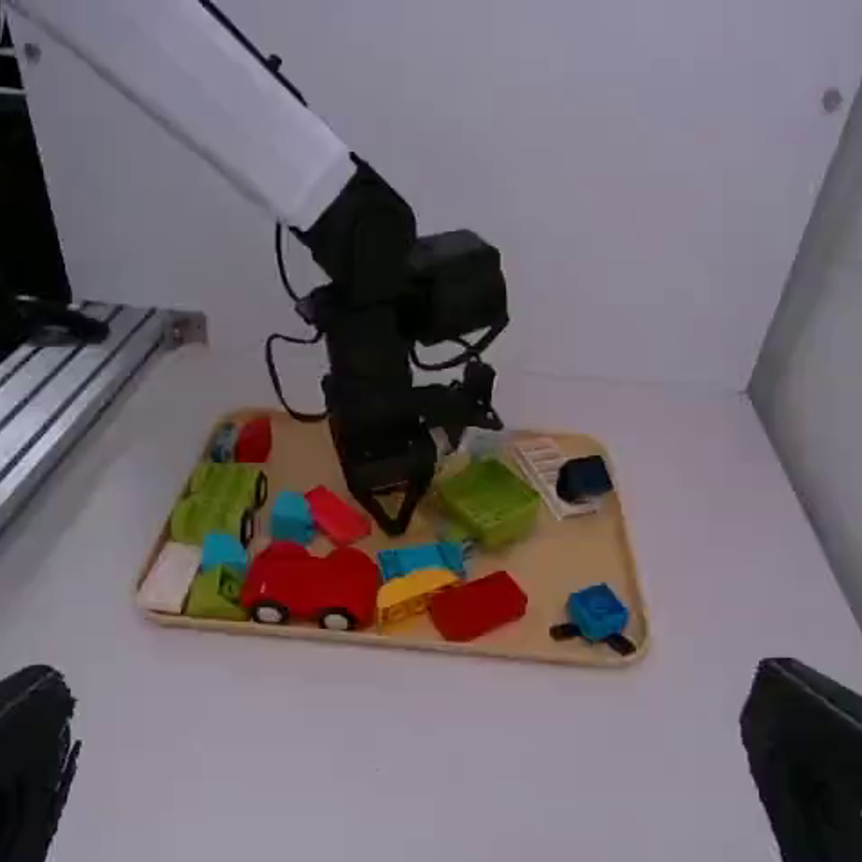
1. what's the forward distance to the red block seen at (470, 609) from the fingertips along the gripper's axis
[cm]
About 33.3 cm.
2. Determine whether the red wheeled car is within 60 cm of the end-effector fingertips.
Yep.
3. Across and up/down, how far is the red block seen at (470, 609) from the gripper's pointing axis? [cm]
Right by 4.3 cm, down by 25.5 cm.
